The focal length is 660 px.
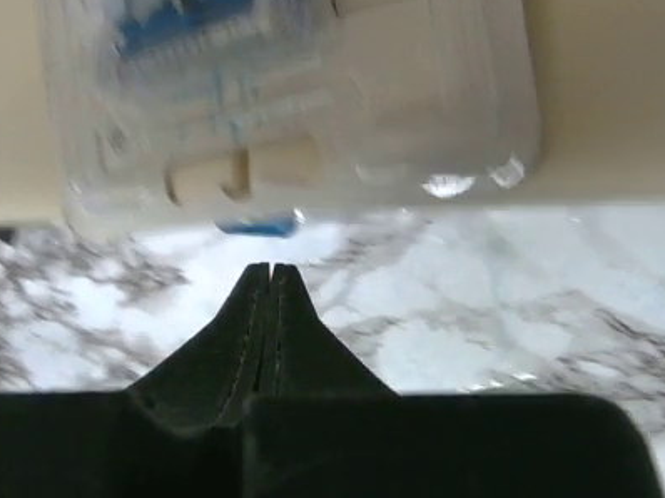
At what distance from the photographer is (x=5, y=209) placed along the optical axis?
0.16 m

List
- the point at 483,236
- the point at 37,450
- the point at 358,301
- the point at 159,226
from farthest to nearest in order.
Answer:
the point at 358,301 > the point at 483,236 > the point at 159,226 > the point at 37,450

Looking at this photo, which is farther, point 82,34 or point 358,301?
point 358,301

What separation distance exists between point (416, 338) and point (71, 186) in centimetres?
25.4

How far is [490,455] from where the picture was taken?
0.03 metres

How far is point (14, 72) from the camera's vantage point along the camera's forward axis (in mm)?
151

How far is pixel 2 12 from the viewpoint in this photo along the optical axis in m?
0.15

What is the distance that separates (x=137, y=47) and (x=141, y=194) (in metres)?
0.03

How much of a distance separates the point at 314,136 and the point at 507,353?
0.26m

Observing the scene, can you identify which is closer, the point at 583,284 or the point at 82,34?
the point at 82,34

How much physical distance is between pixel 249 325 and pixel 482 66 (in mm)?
53

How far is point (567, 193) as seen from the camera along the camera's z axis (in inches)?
3.67

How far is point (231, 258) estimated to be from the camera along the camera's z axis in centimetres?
42.3

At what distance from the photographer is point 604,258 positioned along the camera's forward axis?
312 millimetres

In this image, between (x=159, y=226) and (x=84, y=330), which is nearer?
(x=159, y=226)

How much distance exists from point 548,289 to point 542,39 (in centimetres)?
25.2

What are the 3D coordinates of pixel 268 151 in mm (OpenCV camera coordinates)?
(-11, -17, 115)

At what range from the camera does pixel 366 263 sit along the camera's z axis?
1.229 ft

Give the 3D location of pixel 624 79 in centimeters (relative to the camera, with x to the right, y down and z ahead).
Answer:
(3.9, -2.3, 8.7)

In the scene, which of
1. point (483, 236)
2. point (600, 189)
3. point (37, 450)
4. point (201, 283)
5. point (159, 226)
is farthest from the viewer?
point (201, 283)

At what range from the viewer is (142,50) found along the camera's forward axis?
120 millimetres

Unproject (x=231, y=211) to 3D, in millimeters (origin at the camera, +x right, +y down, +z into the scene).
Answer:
(-19, -7, 121)
